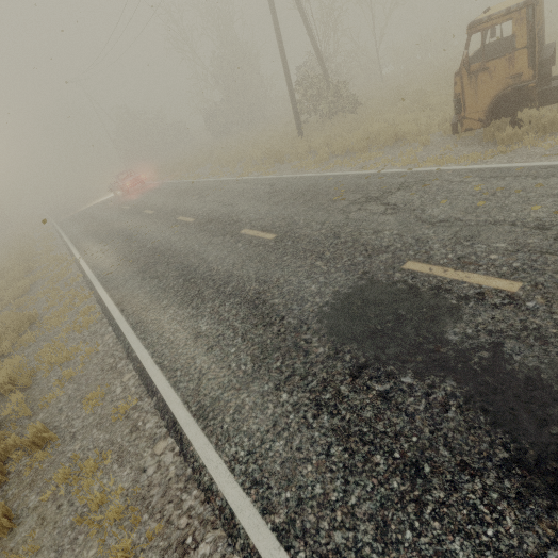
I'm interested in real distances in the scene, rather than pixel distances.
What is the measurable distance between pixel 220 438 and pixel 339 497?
1548 mm

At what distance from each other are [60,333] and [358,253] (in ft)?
25.5

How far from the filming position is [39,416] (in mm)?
5965

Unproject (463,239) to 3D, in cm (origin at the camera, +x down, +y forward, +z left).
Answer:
(-59, 498, -271)

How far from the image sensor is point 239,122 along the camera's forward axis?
3298 centimetres

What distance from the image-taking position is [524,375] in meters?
2.99

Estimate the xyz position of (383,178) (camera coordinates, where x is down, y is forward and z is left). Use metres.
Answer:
(-2.49, 8.44, -2.61)

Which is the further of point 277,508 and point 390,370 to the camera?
point 390,370

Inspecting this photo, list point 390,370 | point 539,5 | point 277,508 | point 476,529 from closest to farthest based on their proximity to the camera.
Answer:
point 476,529
point 277,508
point 390,370
point 539,5

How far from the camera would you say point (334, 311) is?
4760 mm

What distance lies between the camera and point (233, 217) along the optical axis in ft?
33.6

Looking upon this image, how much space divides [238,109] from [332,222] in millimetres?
29541

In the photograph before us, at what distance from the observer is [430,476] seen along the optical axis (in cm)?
267

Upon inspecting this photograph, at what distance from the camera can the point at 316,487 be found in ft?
9.77

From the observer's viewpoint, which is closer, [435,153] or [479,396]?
[479,396]

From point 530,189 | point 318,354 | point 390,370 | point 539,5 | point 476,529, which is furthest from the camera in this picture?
point 539,5

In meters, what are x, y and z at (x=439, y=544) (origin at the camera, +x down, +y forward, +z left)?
(1.84, 2.32, -1.11)

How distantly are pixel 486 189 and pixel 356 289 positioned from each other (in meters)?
3.26

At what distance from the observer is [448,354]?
3474mm

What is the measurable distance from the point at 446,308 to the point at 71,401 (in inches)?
244

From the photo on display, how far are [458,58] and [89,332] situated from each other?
22553mm

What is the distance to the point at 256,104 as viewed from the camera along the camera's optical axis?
3080cm

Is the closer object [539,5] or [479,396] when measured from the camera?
[479,396]
